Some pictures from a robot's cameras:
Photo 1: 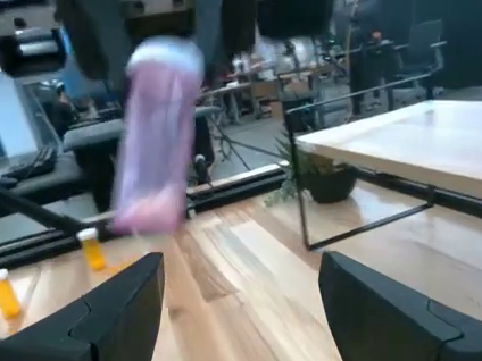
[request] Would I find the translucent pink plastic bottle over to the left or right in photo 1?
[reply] left
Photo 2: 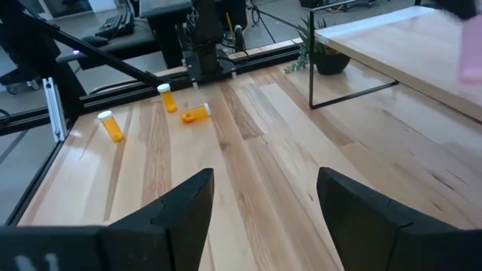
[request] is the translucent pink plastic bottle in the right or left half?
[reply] right
